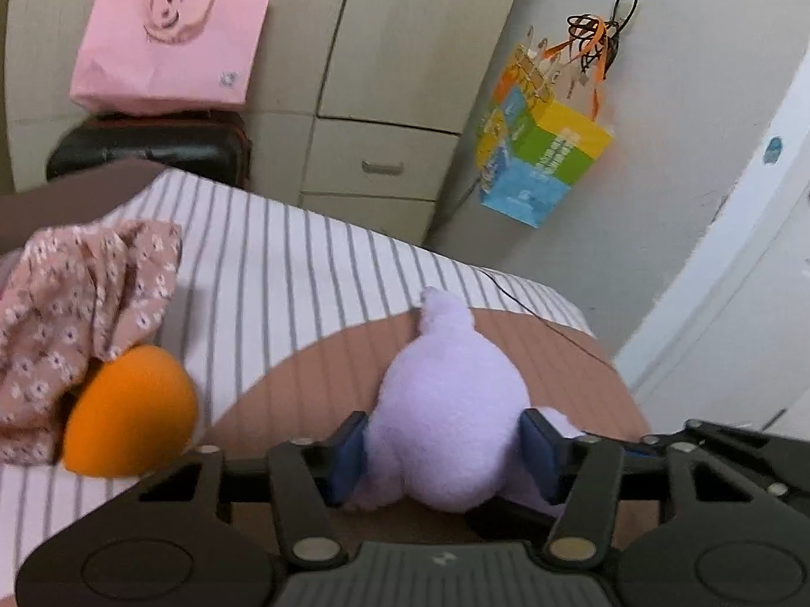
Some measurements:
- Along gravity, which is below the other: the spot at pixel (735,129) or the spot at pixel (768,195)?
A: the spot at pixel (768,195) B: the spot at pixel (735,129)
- A
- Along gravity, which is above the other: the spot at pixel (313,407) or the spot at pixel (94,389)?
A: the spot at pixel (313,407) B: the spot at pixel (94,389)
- B
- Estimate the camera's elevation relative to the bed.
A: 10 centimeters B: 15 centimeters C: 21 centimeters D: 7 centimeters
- B
